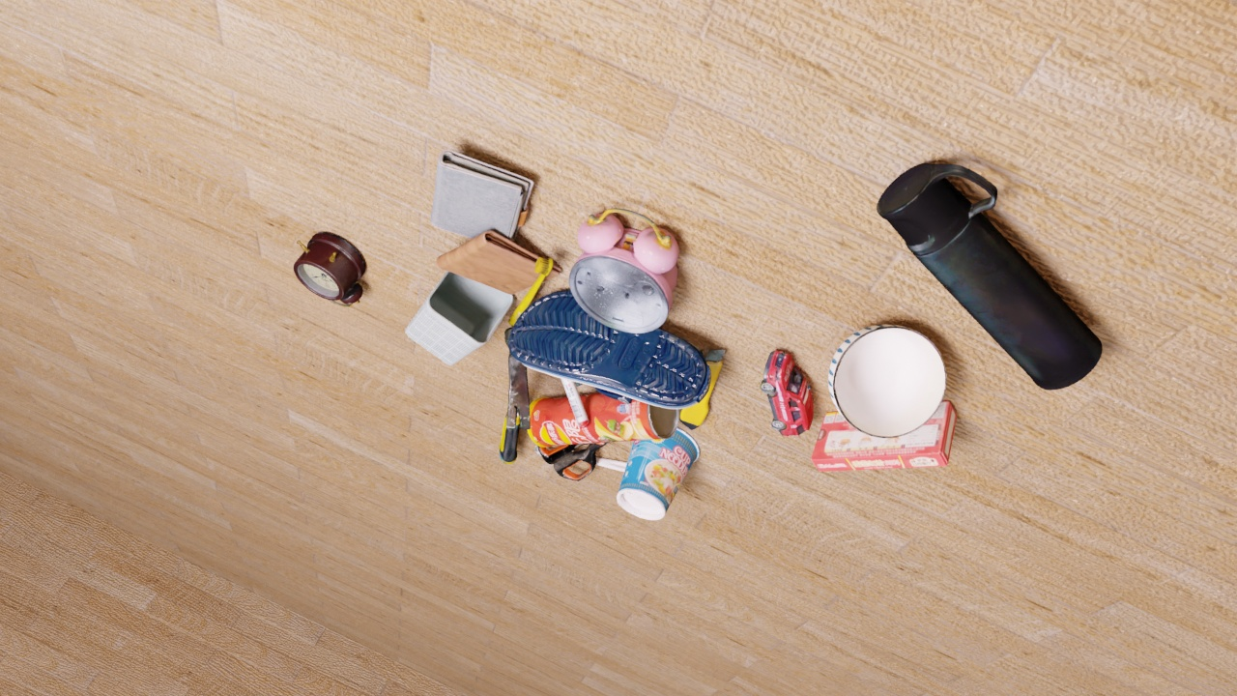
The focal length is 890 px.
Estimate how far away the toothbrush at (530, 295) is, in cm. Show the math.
Edge pixels: (546, 257), (514, 324)
Actual span across the view ≈ 9.1 cm
Apparent span = sqrt((546 - 514)^2 + (324 - 257)^2) = 74 px
Distance = focal length * actual span / apparent span = 890 * 9.1 / 74 = 109.4 cm
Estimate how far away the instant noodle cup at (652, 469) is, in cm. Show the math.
Edge pixels: (679, 428), (628, 513)
Actual span across the view ≈ 13.6 cm
Apparent span = sqrt((679 - 628)^2 + (513 - 428)^2) = 99 px
Distance = focal length * actual span / apparent span = 890 * 13.6 / 99 = 122.3 cm
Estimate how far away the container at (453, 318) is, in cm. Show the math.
Edge pixels: (482, 283), (432, 355)
Actual span across the view ≈ 11.1 cm
Apparent span = sqrt((482 - 432)^2 + (355 - 283)^2) = 88 px
Distance = focal length * actual span / apparent span = 890 * 11.1 / 88 = 112.3 cm
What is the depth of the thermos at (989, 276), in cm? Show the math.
Edge pixels: (909, 169), (1087, 373)
Actual span across the view ≈ 23.9 cm
Apparent span = sqrt((1087 - 909)^2 + (373 - 169)^2) = 271 px
Distance = focal length * actual span / apparent span = 890 * 23.9 / 271 = 78.5 cm
